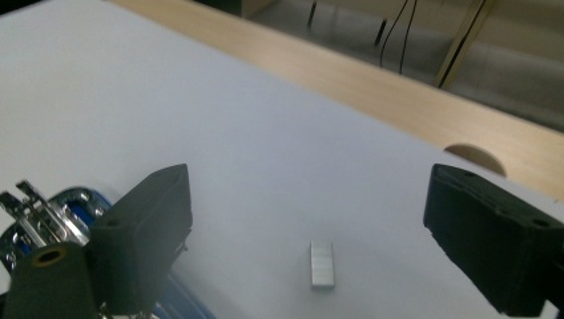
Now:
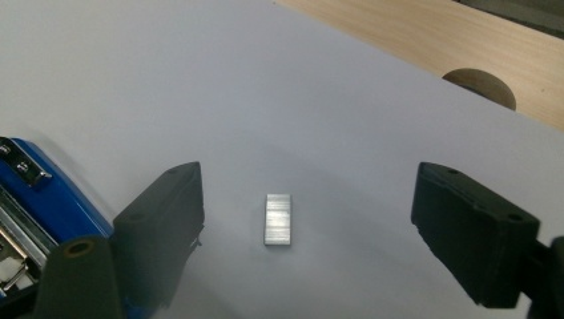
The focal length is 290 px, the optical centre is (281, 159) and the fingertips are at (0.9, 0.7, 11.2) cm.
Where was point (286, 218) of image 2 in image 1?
[329, 262]
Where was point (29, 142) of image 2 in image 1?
[100, 192]
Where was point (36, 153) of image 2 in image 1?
[106, 201]
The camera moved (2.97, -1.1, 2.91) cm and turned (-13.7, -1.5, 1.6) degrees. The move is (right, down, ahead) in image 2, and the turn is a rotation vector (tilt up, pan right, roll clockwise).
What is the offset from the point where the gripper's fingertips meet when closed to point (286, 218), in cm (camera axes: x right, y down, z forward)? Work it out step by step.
Same point in image 1: (329, 262)
Lens distortion: small
Without the rotation = (329, 262) rotated by (13.7, 1.5, -1.6) degrees = (336, 188)
Disparity in x = 336 - 286 = 50 px
Pixels from centre = 336 - 281 = 55 px
Depth = (focal length * move right - pixels from centre * move ahead) / disparity = (290 * 2.97 - 55 * 2.91) / 50 = (861.3 - 160.05) / 50 = 701.25 / 50 = 14.0 cm
Right of the camera = (x - centre x) * depth / focal length = (286 - 281) * 14.0 / 290 = 0.2 cm
Down from the camera = (y - centre y) * depth / focal length = (218 - 159) * 14.0 / 290 = 2.8 cm
From the fingertips = (right, down, depth) - fingertips = (0.2, 2.8, 14.0) - (0.9, 0.7, 11.2) = (-0.7, 2.1, 2.8) cm
Between the fingers? no
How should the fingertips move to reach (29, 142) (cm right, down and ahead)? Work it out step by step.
Same point in image 1: (100, 192)
Lens distortion: small
Without the rotation = (100, 192) rotated by (13.7, 1.5, -1.6) degrees = (110, 127)
Disparity in x = 110 - 29 = 81 px
Pixels from centre = 110 - 281 = -171 px
Depth = (focal length * move right - pixels from centre * move ahead) / disparity = (290 * 2.97 - (-171) * 2.91) / 81 = (861.3 - (-497.61)) / 81 = 1358.91 / 81 = 16.8 cm
Right of the camera = (x - centre x) * depth / focal length = (29 - 281) * 16.8 / 290 = -14.6 cm
Down from the camera = (y - centre y) * depth / focal length = (142 - 159) * 16.8 / 290 = -1.0 cm
From the fingertips = (right, down, depth) - fingertips = (-14.6, -1.0, 16.8) - (0.9, 0.7, 11.2) = (-15.5, -1.7, 5.6) cm
Between the fingers? no
